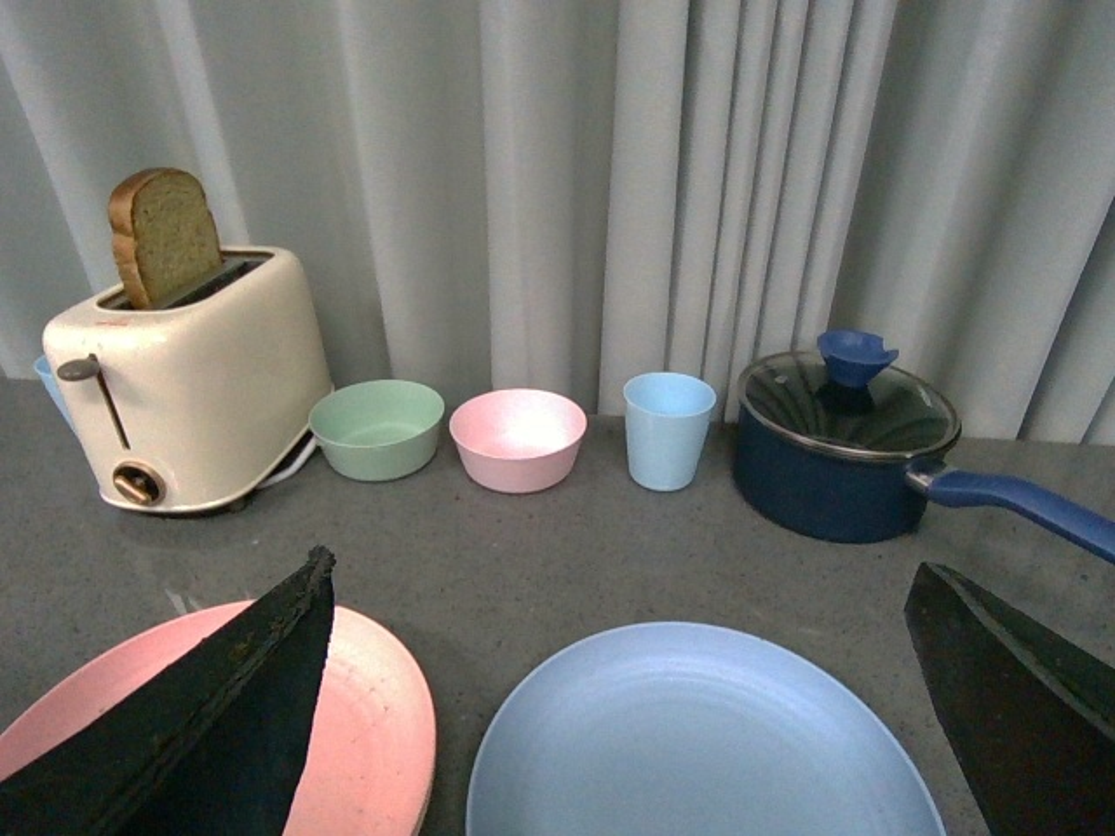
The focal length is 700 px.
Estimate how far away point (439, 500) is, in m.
0.57
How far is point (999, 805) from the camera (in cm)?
8.3
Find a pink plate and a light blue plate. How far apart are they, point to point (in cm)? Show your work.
Pink plate: pixel (375, 734), depth ≈ 37.2 cm
Light blue plate: pixel (699, 741), depth ≈ 38.0 cm
Difference across the image ≈ 17.6 cm
Depth difference = 38.0 - 37.2 = 0.8 cm
Distance = √(difference across the image² + depth difference²) = √(17.6² + 0.8²) = 17.6 cm
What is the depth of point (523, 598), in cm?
47.7
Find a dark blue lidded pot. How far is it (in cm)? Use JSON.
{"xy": [844, 446], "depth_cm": 48.9}
